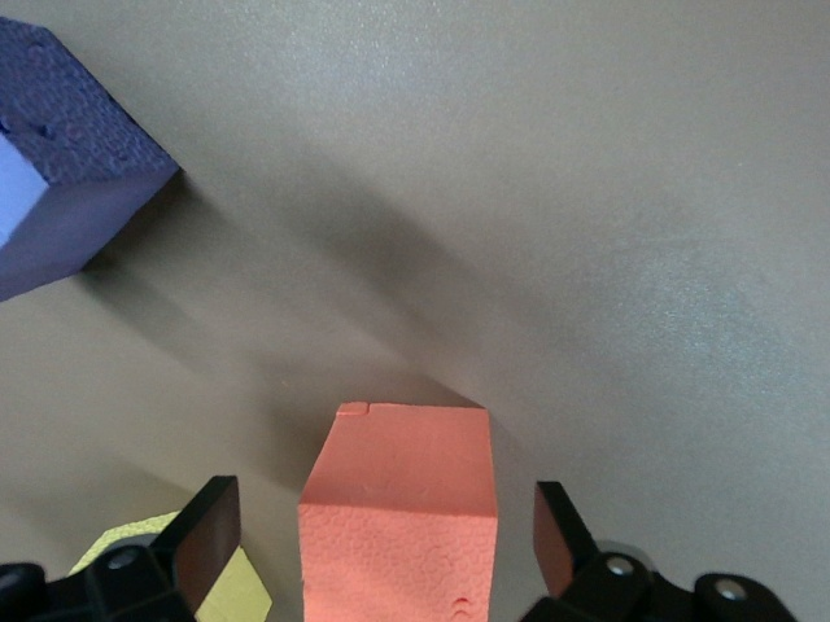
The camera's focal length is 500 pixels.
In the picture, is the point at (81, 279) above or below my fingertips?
The point at (81, 279) appears above the fingertips in the picture.
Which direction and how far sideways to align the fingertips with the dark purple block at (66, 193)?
It comes to 81 millimeters left.
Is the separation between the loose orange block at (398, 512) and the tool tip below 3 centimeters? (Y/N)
Y
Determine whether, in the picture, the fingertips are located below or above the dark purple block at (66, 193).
The fingertips appear below the dark purple block at (66, 193) in the picture.
